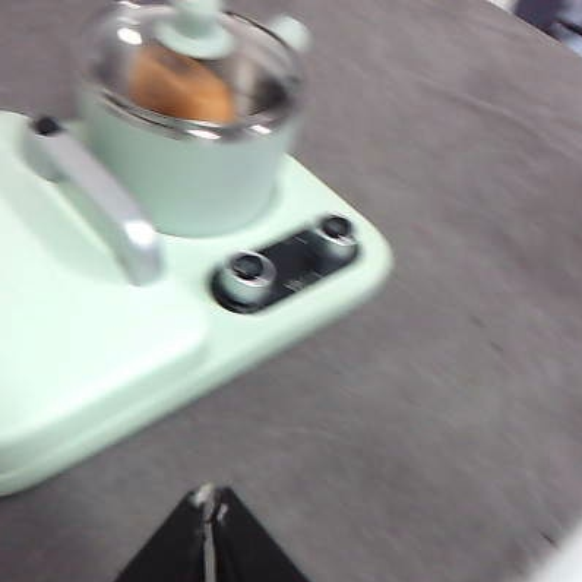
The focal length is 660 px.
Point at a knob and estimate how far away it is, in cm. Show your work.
Pixel: (249, 274)
Edge pixels: (230, 300), (266, 256)
Size in the image = sqrt((266 - 230)**2 + (300 - 256)**2) = 57 px
Actual size ~ 4.0 cm
Distance = focal length * actual size / size in the image = 660 * 4.0 / 57 = 46.3 cm
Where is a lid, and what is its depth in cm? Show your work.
Pixel: (177, 65)
Edge pixels: (81, 67), (300, 67)
Size in the image = 300 - 81 = 219 px
Actual size ~ 15.3 cm
Distance = focal length * actual size / size in the image = 660 * 15.3 / 219 = 46.1 cm
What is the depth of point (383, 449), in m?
0.46
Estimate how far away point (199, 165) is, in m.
0.43
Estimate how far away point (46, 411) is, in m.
0.34
